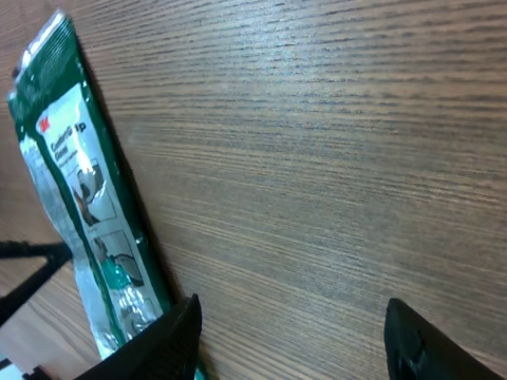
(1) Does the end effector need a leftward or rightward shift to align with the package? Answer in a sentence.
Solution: Relative to the end effector, the package falls on the left.
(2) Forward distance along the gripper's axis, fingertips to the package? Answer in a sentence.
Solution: The along-axis distance from the fingertips to the package works out to 159 millimeters.
